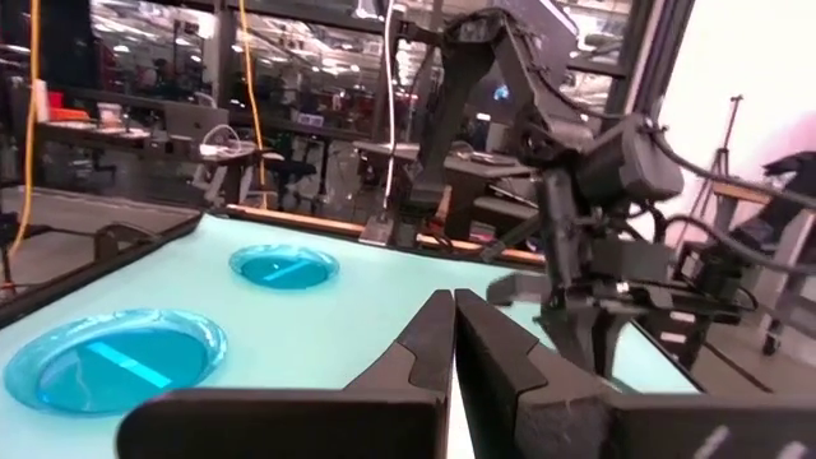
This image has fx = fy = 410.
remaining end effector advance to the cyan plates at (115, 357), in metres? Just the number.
0.210

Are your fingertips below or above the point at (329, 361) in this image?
above

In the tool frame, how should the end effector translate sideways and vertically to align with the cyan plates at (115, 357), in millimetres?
278 left and 175 down

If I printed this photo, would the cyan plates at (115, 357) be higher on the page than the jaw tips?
no

